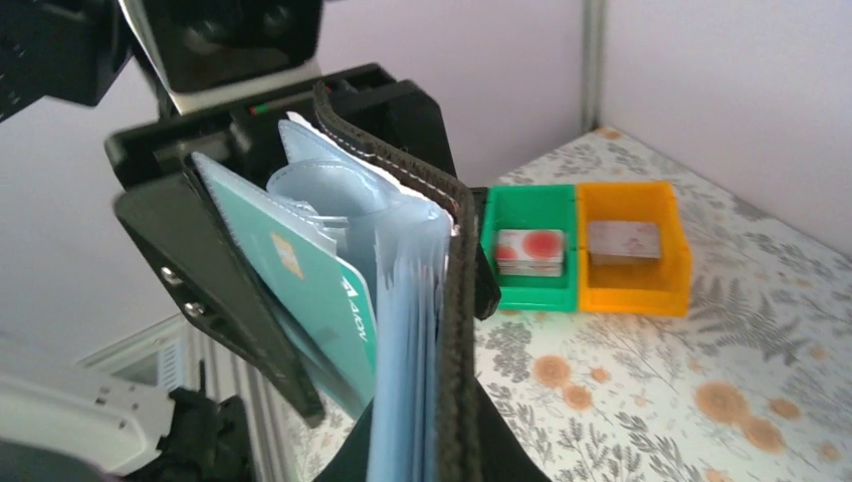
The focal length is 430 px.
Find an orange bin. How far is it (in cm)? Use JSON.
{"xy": [622, 288], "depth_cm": 55.7}
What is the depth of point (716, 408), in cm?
44.4
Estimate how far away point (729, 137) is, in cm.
59.7
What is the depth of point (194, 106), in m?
0.139
